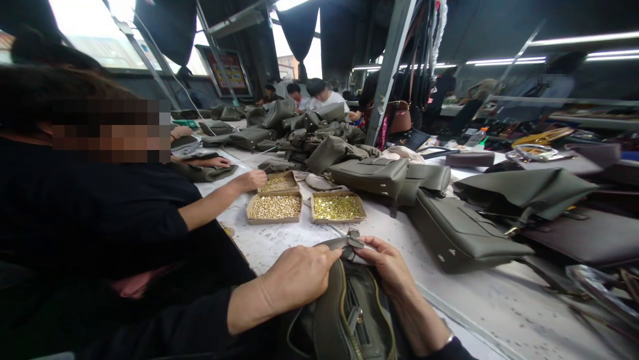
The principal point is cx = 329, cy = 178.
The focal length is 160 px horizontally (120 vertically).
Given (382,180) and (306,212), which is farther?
(306,212)

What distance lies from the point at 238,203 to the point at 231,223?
106mm

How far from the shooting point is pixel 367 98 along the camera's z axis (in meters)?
0.764

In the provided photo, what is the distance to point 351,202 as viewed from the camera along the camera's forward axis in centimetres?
56.9

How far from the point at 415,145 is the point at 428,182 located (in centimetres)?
40.2

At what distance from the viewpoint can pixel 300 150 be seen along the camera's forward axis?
76.3 centimetres

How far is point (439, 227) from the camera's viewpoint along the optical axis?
383 mm

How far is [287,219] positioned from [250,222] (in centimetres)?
11.0

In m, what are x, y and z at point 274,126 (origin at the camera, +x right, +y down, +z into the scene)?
(-0.408, -0.513, 1.165)

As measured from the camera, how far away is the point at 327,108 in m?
1.027

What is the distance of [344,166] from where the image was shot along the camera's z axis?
627mm

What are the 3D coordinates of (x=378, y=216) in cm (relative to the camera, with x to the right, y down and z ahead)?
(16.8, 17.3, 52.6)

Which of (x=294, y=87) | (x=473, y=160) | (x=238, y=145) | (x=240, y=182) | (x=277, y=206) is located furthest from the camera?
(x=294, y=87)

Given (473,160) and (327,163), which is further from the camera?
(473,160)

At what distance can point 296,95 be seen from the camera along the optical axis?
2.133m

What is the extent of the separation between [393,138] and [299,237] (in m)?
0.795

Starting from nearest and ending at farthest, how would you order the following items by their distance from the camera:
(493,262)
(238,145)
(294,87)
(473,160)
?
(493,262) → (473,160) → (238,145) → (294,87)

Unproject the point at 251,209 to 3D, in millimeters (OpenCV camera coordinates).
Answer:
(-258, 138, 521)

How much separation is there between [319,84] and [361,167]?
166.0 cm

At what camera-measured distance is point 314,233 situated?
462 millimetres

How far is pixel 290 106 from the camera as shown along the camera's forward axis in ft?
4.102

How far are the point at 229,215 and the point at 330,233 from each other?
0.339 meters
